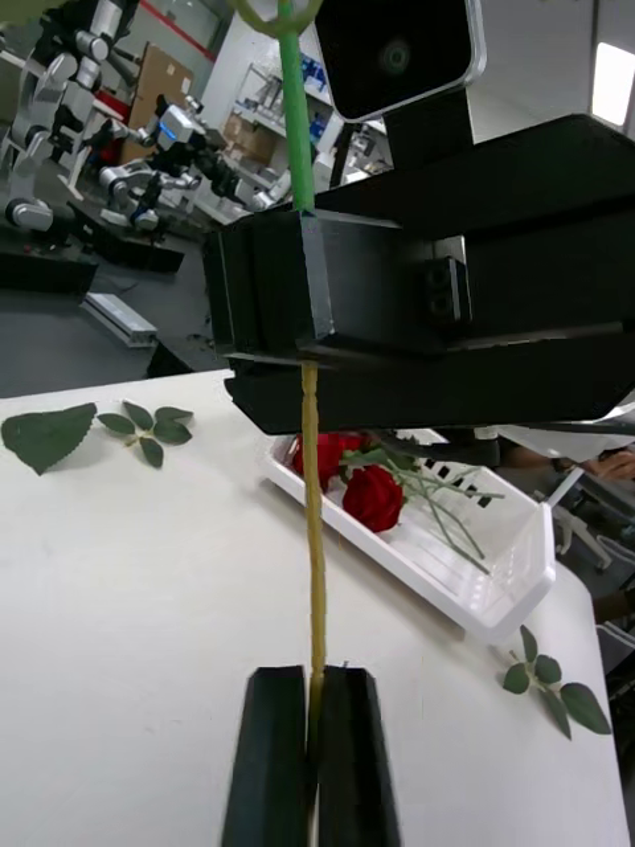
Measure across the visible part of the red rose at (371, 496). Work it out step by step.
Real size ≈ 6.9 cm
Opposite edges: (348, 487), (400, 508)
Apparent size = √((400 - 348)² + (508 - 487)²) = 56 px
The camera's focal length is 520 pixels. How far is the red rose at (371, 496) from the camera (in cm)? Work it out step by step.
Distance = focal length × real size / apparent size = 520 × 6.9 / 56 = 64.1 cm
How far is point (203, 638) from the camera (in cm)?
41.4
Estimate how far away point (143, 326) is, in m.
2.64
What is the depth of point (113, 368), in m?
2.37
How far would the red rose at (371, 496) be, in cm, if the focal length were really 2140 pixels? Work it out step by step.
Distance = focal length × real size / apparent size = 2140 × 6.9 / 56 = 263.7 cm
